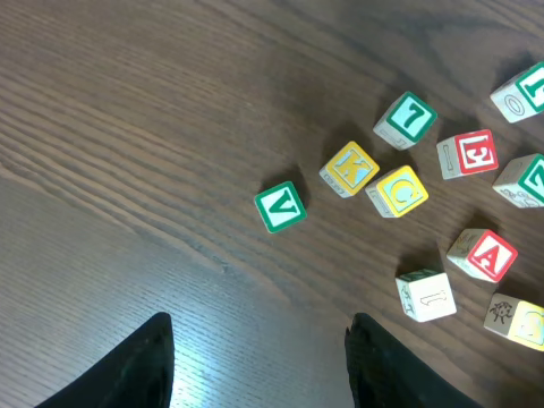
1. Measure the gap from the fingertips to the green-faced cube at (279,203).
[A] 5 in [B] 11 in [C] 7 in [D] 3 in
C
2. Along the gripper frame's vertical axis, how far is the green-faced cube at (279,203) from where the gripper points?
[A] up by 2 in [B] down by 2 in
B
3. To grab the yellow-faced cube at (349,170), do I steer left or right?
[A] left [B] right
B
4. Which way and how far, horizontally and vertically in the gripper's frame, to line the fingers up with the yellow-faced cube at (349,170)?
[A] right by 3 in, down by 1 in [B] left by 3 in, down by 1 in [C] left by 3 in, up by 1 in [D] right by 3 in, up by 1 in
A
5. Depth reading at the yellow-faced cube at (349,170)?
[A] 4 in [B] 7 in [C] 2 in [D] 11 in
D
